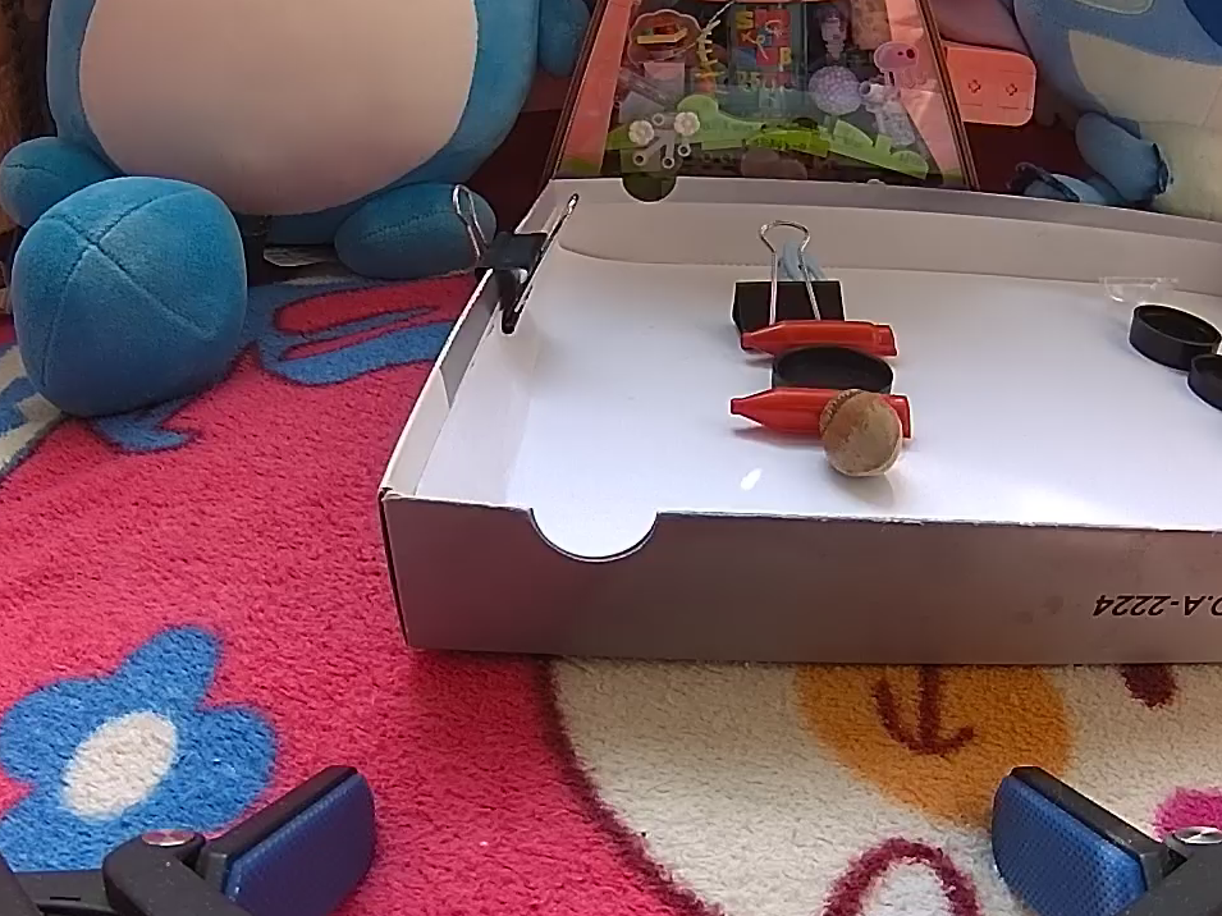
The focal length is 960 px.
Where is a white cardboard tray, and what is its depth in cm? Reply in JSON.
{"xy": [952, 609], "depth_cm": 16.8}
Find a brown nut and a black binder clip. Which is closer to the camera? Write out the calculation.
Brown nut: at (863, 433), depth: about 21.8 cm
Black binder clip: at (788, 298), depth: about 28.5 cm
Comparison: 21.8 < 28.5
Closer: brown nut
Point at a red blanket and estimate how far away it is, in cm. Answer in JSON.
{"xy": [56, 539], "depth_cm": 20.2}
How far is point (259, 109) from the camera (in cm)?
28.2
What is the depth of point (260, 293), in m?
0.334
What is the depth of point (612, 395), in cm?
25.6
